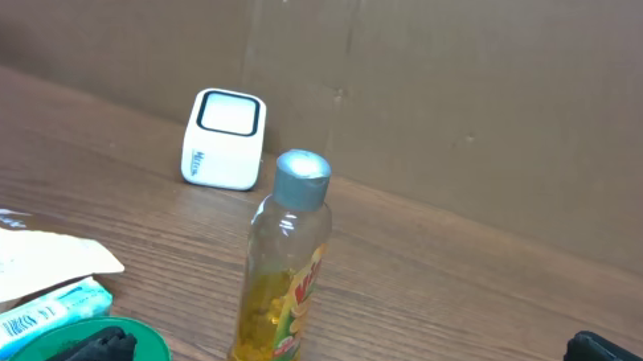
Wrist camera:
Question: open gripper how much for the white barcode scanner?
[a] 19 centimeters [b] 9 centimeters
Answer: b

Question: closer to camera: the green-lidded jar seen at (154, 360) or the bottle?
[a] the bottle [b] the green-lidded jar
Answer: b

